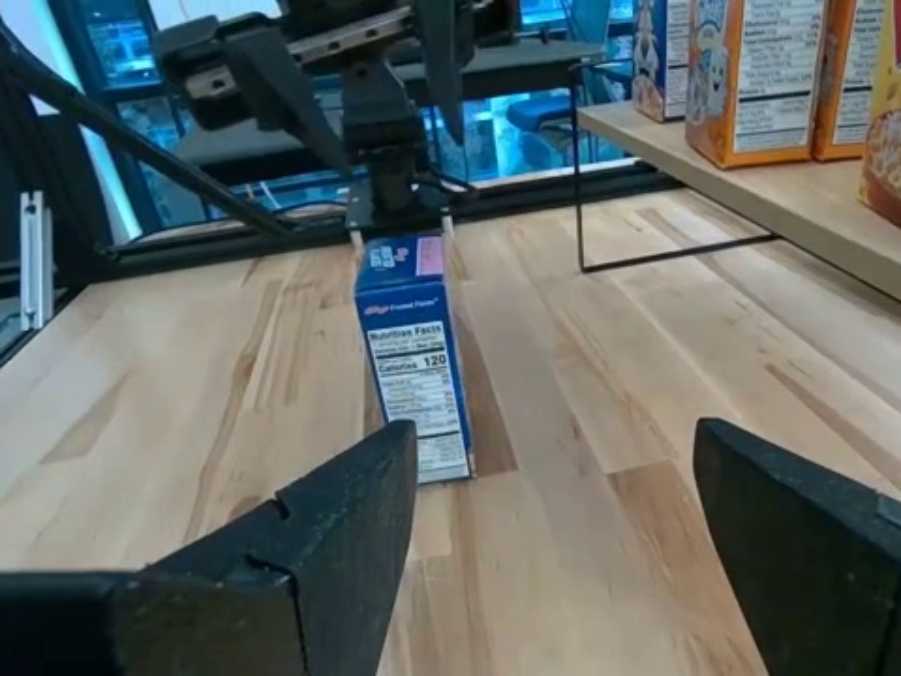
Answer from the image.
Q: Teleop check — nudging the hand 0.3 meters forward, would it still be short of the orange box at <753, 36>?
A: no
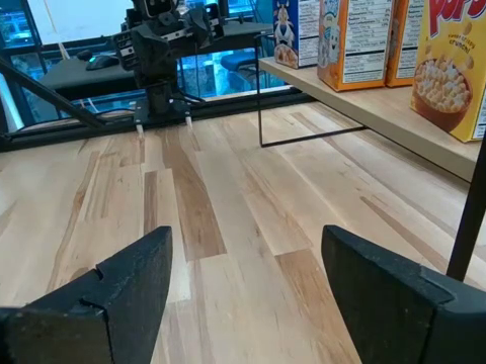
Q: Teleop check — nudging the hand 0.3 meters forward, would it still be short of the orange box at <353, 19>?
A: no
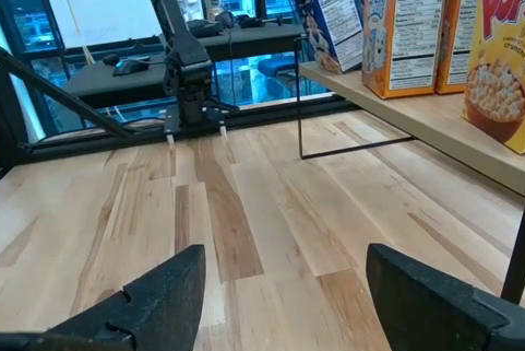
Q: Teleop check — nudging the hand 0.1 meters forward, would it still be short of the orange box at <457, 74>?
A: yes
